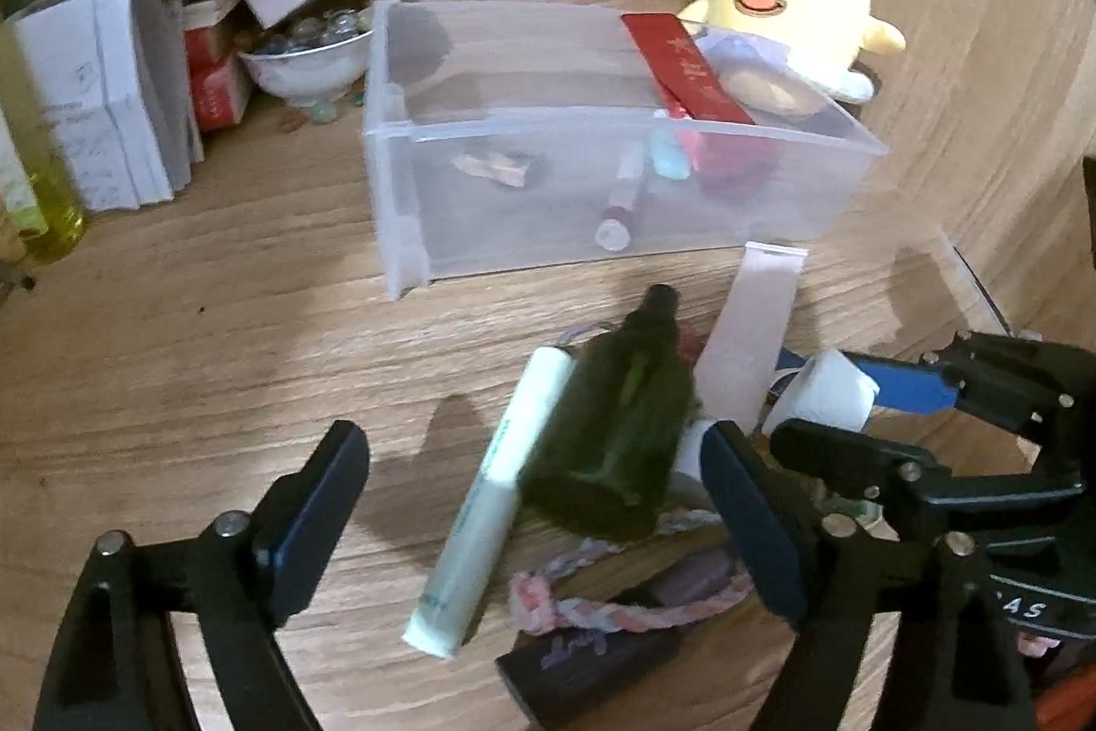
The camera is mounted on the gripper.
- gripper aperture needed for the bottle @ (596, 471)? Measure in cm.
- Around 3.5 cm.
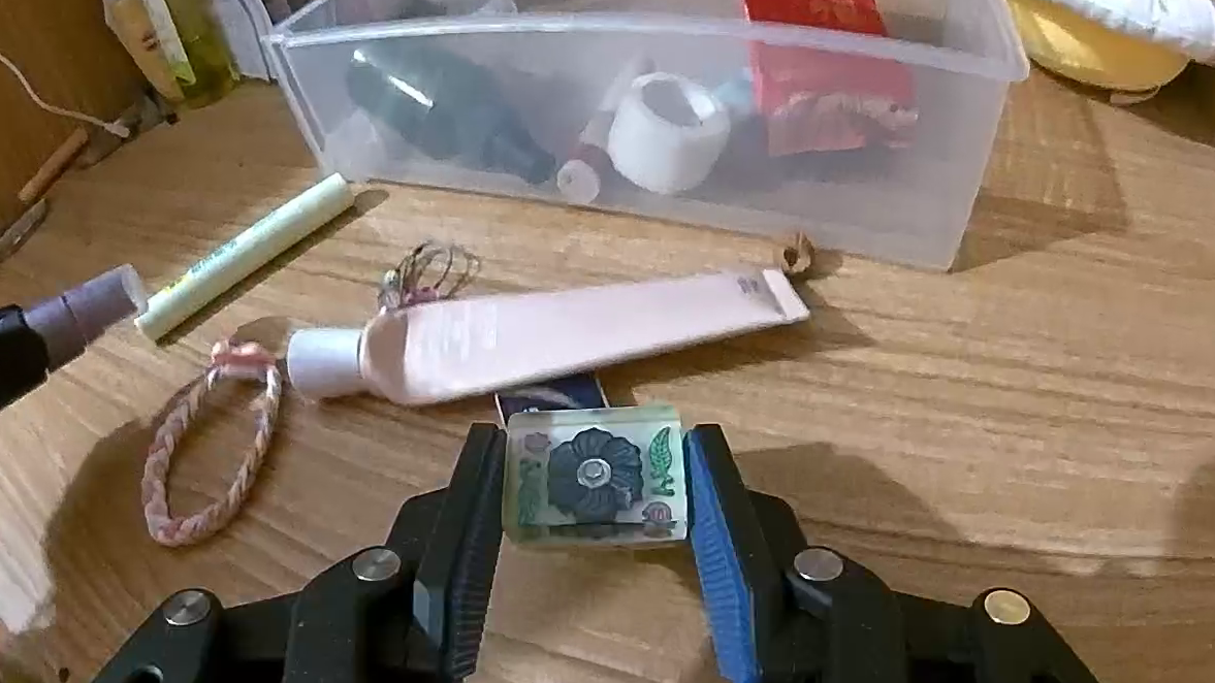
- gripper aperture needed for the tape roll @ (666, 140)? Measure in cm.
- Around 3.3 cm.
